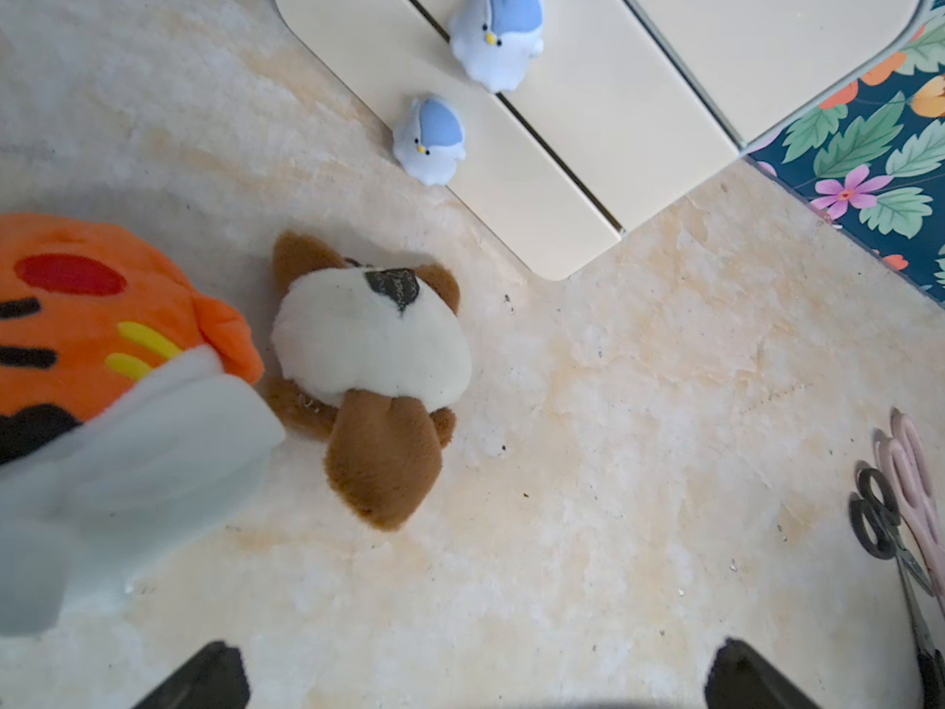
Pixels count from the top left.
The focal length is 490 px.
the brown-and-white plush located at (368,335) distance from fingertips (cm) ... 10.6
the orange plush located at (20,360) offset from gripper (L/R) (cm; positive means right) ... -10.0
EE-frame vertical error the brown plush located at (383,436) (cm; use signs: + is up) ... +0.1
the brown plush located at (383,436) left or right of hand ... left
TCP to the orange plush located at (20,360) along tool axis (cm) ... 3.4
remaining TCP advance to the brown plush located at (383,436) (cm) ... 7.6
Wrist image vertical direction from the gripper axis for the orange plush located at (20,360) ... up
